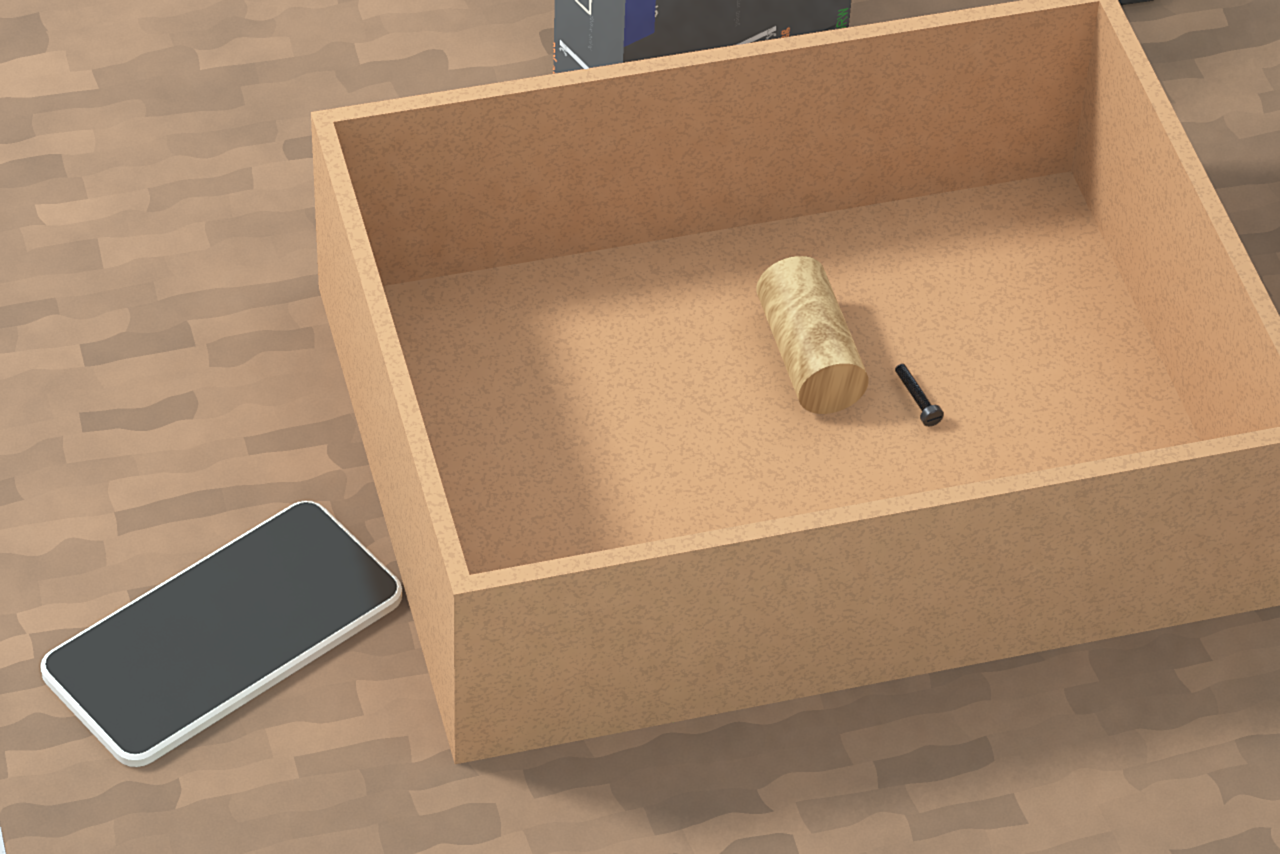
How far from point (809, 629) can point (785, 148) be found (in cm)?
30.0

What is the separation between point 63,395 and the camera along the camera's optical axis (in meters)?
1.804

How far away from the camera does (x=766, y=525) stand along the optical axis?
1.607 m

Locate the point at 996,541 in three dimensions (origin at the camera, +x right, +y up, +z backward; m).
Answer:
(0.157, -0.050, -1.648)

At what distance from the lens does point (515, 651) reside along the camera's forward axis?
161.7cm

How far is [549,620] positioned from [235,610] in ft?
0.585

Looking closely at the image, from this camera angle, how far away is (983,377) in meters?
1.827

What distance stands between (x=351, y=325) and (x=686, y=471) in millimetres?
173

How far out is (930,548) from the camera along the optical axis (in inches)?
64.54

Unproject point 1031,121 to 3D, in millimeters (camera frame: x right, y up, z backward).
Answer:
(197, 154, -1889)

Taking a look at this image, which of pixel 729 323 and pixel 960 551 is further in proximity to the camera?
pixel 729 323

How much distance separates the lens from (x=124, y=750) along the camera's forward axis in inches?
65.16

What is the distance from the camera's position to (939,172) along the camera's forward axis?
1.899 meters

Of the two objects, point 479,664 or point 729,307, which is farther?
point 729,307

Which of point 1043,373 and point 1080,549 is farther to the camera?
point 1043,373

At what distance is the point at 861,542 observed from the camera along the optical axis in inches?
63.90

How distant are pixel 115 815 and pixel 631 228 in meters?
0.419
